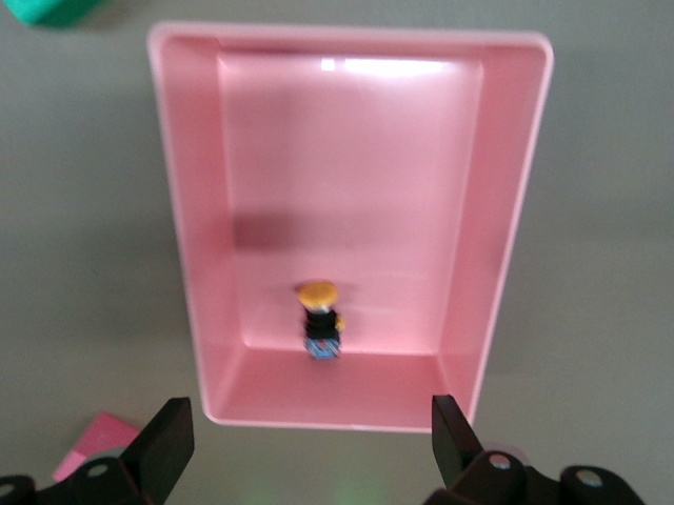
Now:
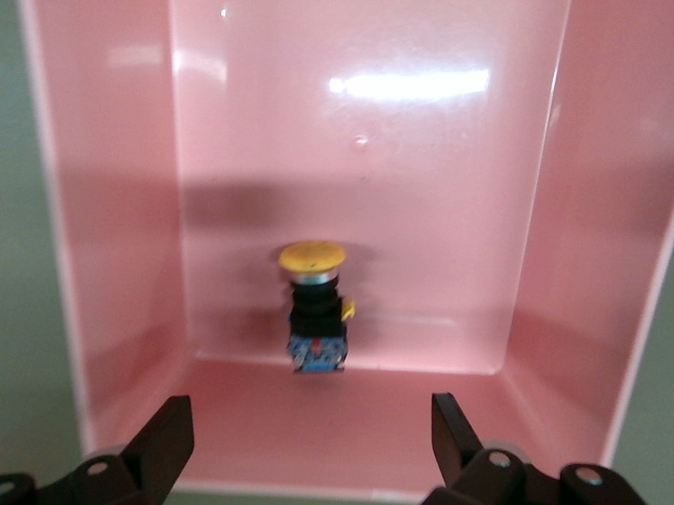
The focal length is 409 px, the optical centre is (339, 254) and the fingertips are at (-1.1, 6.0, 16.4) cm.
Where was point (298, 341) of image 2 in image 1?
[310, 340]
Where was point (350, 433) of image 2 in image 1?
[343, 394]
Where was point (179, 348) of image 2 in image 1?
[238, 343]
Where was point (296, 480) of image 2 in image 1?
[313, 420]
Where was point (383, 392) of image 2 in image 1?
[365, 368]
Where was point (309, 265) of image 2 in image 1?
[315, 302]
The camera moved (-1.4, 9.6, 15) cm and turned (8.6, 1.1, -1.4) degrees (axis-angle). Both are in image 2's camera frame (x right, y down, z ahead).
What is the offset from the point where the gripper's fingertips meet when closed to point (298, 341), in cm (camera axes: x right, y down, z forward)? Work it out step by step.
In image 1: (310, 340)
Lens distortion: small
Without the rotation = (310, 340) rotated by (-8.6, -1.1, 1.4) degrees = (298, 406)
Disparity in y = 406 − 341 = 65 px
Pixels from centre = 406 − 254 = 152 px
Depth = (focal length × move down − pixels from centre × move ahead) ÷ disparity = (409 × 9.6 − 152 × 15) ÷ 65 = (3926.4 − 2280) ÷ 65 = 1646.4 ÷ 65 = 25.3 cm
Right of the camera = (x − centre x) × depth ÷ focal length = (298 − 339) × 25.3 ÷ 409 = -2.5 cm
Down from the camera = (y − centre y) × depth ÷ focal length = (341 − 254) × 25.3 ÷ 409 = 5.4 cm
From the fingertips = (right, down, depth) − fingertips = (-2.5, 5.4, 25.3) − (-1.1, 6.0, 16.4) = (-1.4, -0.6, 8.9) cm
Is that point where the fingertips would close? no
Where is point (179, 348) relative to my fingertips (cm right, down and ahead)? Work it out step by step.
In image 1: (238, 343)
Lens distortion: small
Without the rotation = (238, 343) rotated by (-8.6, -1.1, 1.4) degrees = (222, 408)
Disparity in y = 408 − 348 = 60 px
Pixels from centre = 408 − 254 = 154 px
Depth = (focal length × move down − pixels from centre × move ahead) ÷ disparity = (409 × 9.6 − 154 × 15) ÷ 60 = (3926.4 − 2310) ÷ 60 = 1616.4 ÷ 60 = 26.9 cm
Right of the camera = (x − centre x) × depth ÷ focal length = (179 − 339) × 26.9 ÷ 409 = -10.5 cm
Down from the camera = (y − centre y) × depth ÷ focal length = (348 − 254) × 26.9 ÷ 409 = 6.2 cm
From the fingertips = (right, down, depth) − fingertips = (-10.5, 6.2, 26.9) − (-1.1, 6.0, 16.4) = (-9.4, 0.2, 10.5) cm
Is that point where the fingertips would close? no
